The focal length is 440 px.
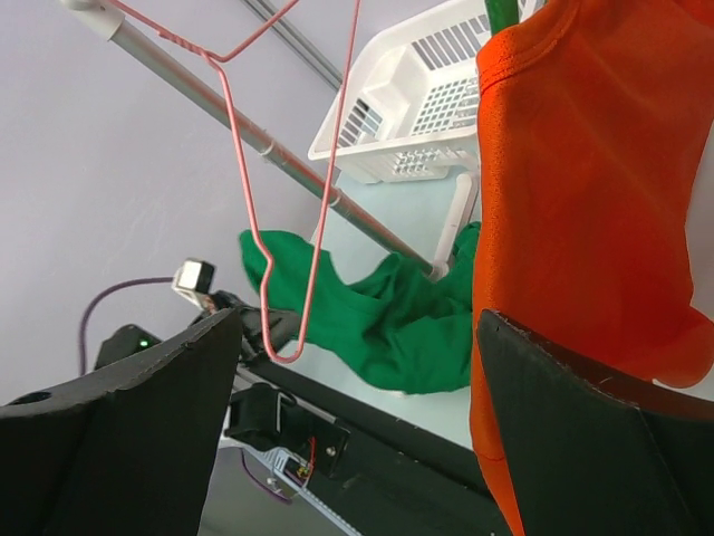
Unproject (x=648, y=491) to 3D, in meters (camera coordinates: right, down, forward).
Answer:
(0.042, 0.033, 0.064)

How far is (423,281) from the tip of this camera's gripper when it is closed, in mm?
435

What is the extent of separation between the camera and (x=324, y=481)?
661 mm

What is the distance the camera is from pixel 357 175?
0.91m

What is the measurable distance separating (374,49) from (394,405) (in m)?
0.72

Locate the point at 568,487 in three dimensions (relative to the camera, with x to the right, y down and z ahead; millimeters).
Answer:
(42, 44, 87)

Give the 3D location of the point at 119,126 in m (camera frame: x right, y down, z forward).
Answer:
(-0.444, -0.264, 0.793)

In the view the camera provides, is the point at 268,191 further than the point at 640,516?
Yes

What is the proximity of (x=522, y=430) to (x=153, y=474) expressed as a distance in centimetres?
8.7

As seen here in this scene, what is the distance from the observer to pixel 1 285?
70.4cm

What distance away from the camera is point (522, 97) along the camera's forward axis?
0.481 feet

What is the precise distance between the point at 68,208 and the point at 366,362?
1.972ft

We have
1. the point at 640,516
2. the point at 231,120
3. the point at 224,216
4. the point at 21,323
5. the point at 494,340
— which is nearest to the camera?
the point at 640,516

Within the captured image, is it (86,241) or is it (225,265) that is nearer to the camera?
(86,241)

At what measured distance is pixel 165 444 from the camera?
94mm

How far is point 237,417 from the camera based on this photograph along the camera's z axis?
2.116 feet

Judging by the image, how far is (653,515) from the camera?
66 mm

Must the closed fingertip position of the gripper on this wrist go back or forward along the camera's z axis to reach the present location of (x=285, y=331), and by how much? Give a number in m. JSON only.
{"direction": "forward", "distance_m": 0.385}

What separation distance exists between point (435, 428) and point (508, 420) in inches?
19.35

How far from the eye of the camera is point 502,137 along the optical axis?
145mm

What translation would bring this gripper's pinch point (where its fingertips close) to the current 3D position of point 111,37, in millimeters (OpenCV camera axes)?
(-189, -194, 178)

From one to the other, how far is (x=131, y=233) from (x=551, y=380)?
87.6cm

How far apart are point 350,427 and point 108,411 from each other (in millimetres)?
645

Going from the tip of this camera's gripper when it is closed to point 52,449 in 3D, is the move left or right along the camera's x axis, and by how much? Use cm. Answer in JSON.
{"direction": "left", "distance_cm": 4.2}

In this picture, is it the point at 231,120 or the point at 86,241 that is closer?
the point at 231,120

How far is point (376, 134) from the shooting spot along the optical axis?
3.160ft

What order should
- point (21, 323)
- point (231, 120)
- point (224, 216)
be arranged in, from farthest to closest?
point (224, 216) → point (21, 323) → point (231, 120)
